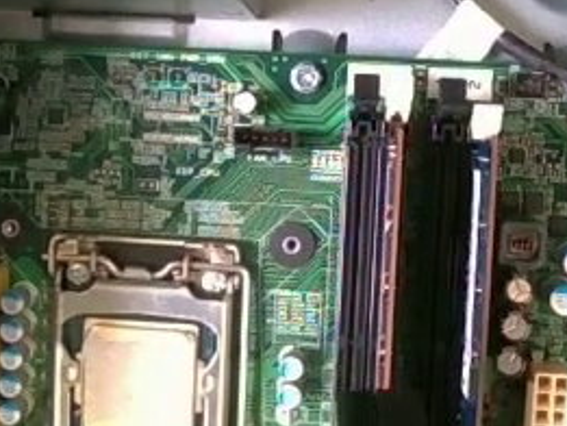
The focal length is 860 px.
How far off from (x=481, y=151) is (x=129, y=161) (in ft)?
0.297

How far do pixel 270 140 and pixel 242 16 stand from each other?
3.4 cm

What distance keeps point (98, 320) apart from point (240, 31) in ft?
0.277

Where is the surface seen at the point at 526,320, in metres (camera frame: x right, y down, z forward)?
(0.061, 0.027, 0.216)

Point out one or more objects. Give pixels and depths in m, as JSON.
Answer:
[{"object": "processor socket", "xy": [144, 379], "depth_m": 0.227}, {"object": "motherboard", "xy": [157, 174], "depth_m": 0.226}]

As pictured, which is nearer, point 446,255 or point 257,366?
point 446,255

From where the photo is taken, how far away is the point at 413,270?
211mm

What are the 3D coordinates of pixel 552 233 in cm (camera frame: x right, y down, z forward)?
(6.9, 0.5, 21.9)

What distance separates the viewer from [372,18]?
0.226m

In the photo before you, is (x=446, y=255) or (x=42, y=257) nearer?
(x=446, y=255)

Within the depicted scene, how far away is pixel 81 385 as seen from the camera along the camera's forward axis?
0.750 feet

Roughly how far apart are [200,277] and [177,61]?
56 millimetres

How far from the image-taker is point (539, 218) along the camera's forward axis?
21.9 centimetres

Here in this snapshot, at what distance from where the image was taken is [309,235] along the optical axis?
223mm

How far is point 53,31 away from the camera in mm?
227

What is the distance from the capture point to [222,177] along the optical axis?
0.736ft

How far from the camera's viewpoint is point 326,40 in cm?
22.7
